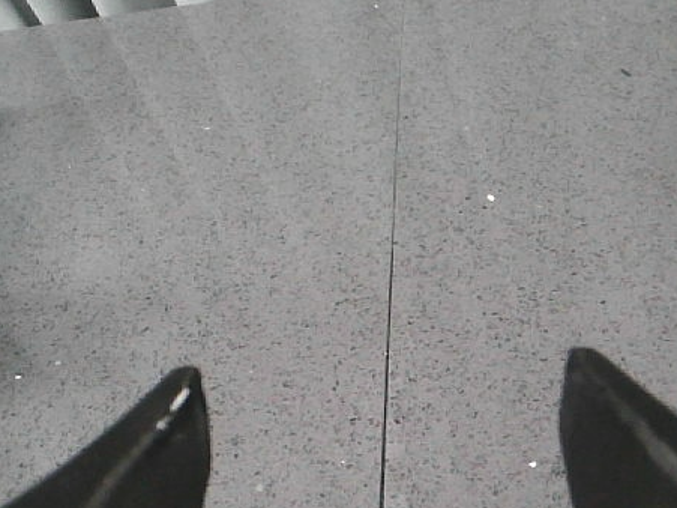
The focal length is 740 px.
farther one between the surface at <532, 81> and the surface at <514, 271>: the surface at <532, 81>
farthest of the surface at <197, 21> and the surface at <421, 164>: the surface at <197, 21>
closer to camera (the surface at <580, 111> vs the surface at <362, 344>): the surface at <362, 344>
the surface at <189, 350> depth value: 44.4 cm
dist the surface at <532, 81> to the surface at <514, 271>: 18.0 cm
